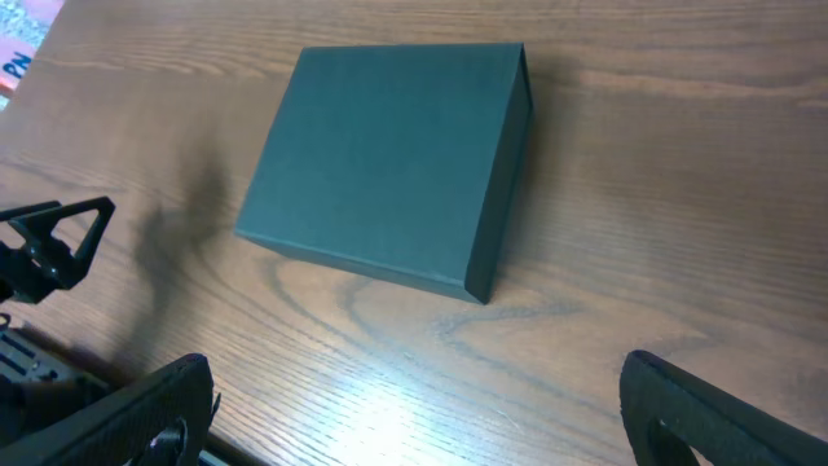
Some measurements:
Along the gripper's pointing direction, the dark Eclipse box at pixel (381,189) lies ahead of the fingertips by 21.8 centimetres.
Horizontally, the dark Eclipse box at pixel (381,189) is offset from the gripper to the left.
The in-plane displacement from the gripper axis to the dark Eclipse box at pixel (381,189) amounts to 2.3 centimetres left and 2.8 centimetres down.
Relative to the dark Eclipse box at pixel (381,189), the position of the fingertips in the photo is lower.
